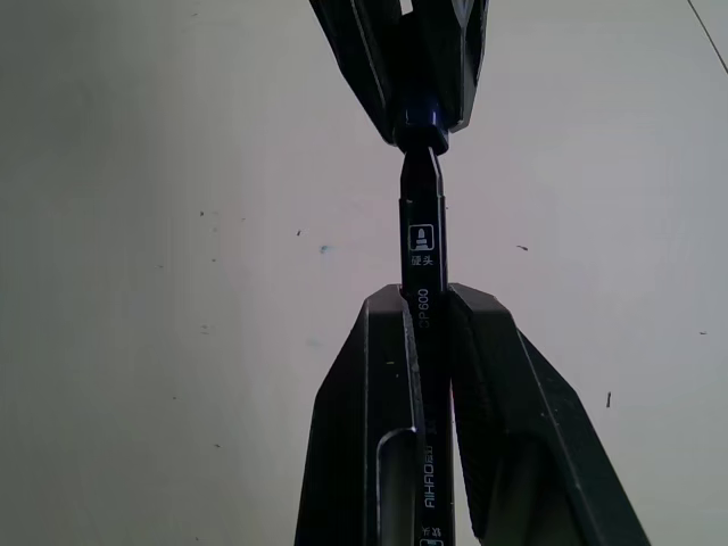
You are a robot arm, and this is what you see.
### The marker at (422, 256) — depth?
Approximately 98 mm

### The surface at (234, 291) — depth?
Approximately 177 mm

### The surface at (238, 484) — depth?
Approximately 149 mm

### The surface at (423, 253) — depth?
Approximately 98 mm

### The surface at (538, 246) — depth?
Approximately 187 mm

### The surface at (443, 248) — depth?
Approximately 99 mm

